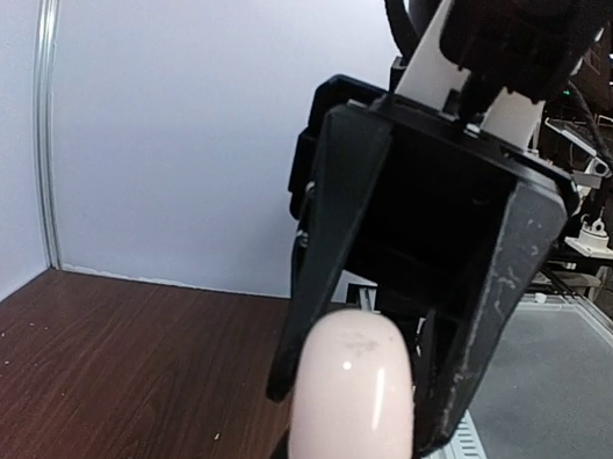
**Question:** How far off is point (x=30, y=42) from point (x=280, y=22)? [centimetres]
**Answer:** 54.8

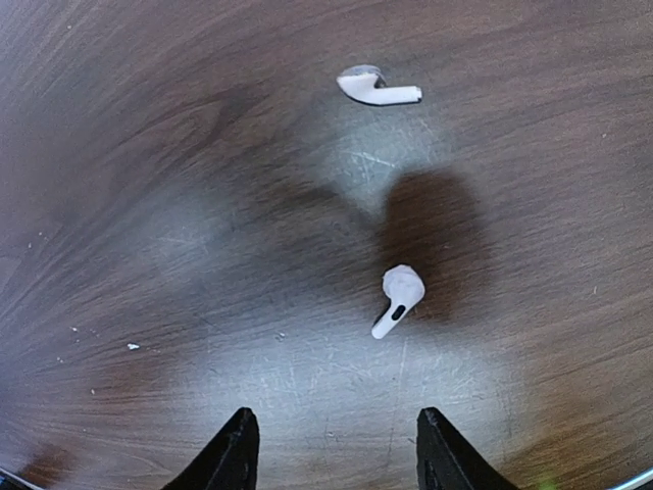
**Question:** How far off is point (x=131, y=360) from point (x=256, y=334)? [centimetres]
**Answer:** 9.6

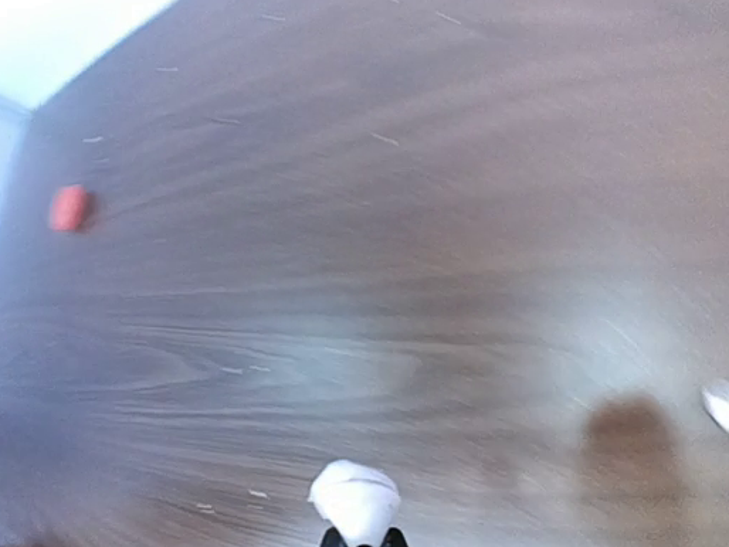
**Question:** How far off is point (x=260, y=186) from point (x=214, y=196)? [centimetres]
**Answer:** 4.5

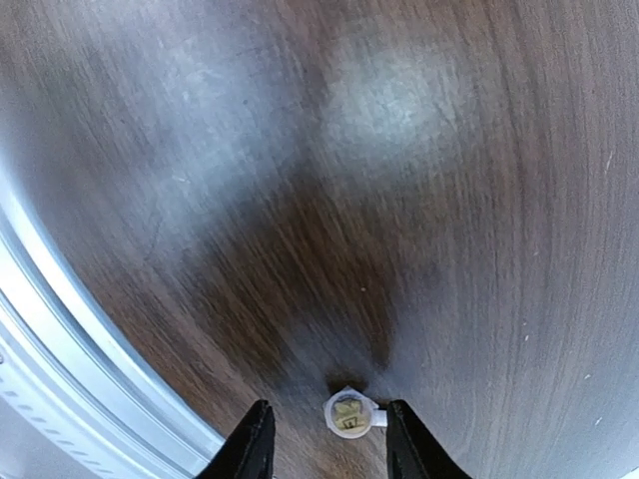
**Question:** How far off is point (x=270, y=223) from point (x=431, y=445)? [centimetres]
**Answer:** 6.3

